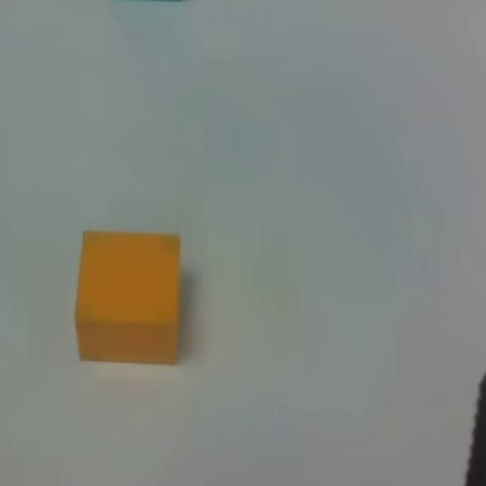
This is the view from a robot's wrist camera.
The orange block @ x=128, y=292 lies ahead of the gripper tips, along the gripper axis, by 22 centimetres.
